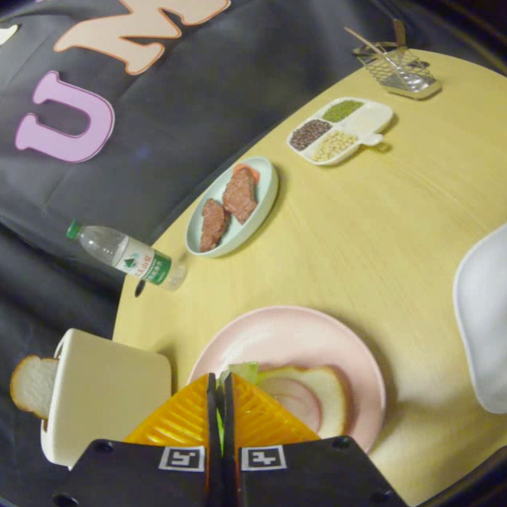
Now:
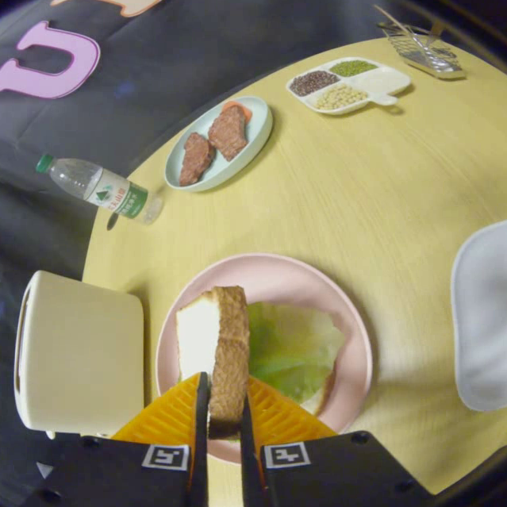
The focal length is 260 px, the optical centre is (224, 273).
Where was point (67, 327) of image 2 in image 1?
[97, 380]
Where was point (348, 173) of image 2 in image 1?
[348, 220]
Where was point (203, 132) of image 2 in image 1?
[218, 197]
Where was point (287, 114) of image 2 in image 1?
[290, 171]
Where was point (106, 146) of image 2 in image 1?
[130, 213]
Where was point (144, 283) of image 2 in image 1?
[172, 344]
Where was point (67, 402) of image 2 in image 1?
hidden
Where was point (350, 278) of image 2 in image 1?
[360, 318]
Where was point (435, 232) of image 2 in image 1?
[434, 259]
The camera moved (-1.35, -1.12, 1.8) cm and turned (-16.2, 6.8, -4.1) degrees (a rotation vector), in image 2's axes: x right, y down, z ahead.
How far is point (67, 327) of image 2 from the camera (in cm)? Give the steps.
In image 1: (97, 380)
Lens distortion: too large to triangulate
Depth by eye ~ 24.5 cm
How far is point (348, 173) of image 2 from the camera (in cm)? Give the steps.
In image 1: (348, 220)
Lens distortion: too large to triangulate
Depth by eye ~ 21.8 cm
